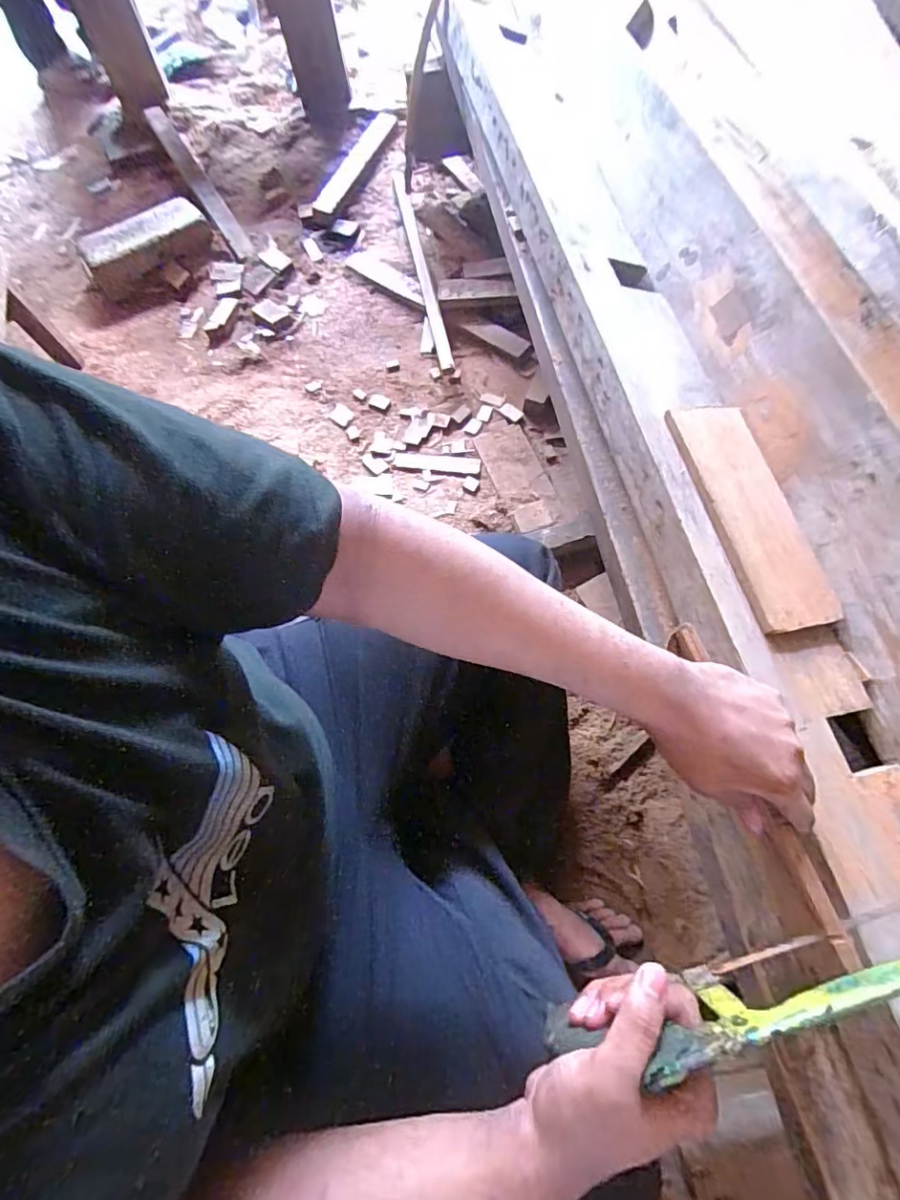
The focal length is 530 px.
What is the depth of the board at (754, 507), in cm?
53.9
